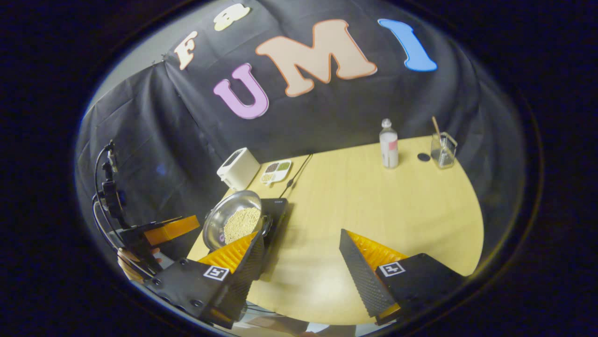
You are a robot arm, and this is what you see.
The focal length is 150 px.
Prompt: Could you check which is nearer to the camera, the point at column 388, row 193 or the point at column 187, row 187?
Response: the point at column 388, row 193

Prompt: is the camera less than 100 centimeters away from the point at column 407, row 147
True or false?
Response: true

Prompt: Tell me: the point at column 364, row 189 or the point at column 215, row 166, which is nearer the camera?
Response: the point at column 364, row 189

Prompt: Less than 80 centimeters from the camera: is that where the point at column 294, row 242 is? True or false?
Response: true

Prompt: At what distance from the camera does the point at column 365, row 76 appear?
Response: 41.2 centimeters

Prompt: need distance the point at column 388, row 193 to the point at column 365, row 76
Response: 47.6 centimeters

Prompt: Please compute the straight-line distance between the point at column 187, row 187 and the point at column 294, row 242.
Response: 104.4 centimeters

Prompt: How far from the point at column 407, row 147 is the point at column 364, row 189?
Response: 31.1 centimeters

